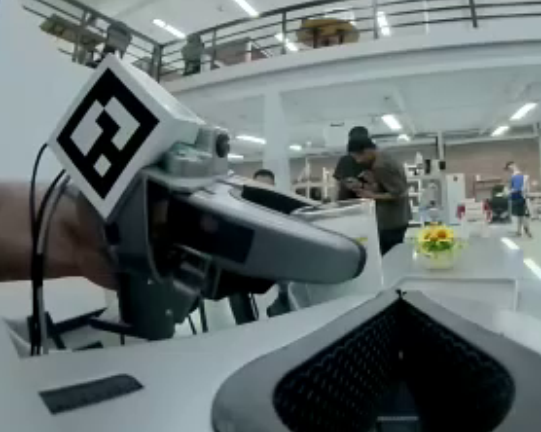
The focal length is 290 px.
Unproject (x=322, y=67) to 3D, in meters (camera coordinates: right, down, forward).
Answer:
(0.535, -1.822, 3.351)

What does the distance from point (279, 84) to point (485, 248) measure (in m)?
3.273

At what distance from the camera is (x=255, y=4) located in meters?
5.885

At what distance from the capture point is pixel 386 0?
3091mm

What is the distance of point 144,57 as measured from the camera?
5.090m

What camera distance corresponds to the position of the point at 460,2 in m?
2.533

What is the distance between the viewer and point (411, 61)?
2773 mm

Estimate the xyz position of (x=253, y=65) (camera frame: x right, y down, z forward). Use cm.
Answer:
(-32.9, -195.3, 375.5)

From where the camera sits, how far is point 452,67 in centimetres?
253.8

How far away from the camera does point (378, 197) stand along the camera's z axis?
2032mm

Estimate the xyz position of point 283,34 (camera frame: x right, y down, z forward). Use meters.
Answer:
(0.011, -2.548, 3.828)

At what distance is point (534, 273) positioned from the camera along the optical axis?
75.2cm

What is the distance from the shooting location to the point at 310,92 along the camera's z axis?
3.797 meters
